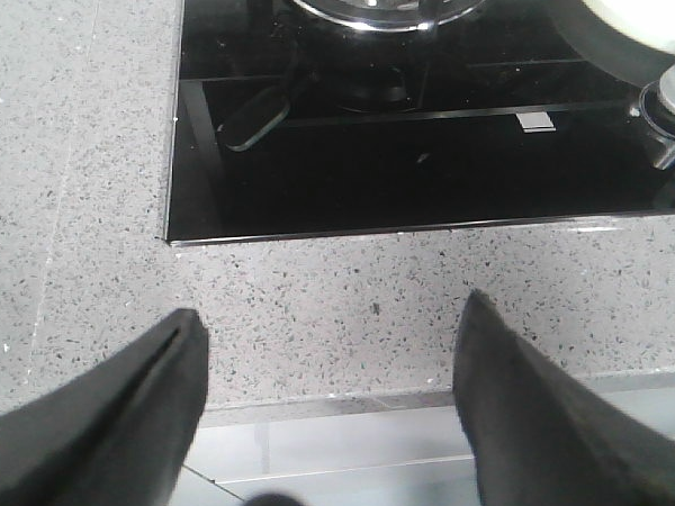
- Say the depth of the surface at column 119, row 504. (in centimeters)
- It's roughly 8.0cm from the lens.
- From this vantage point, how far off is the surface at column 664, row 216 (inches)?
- About 12.2in from the camera.
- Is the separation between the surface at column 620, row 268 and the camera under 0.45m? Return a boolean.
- true
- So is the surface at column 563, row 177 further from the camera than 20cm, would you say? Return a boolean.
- true
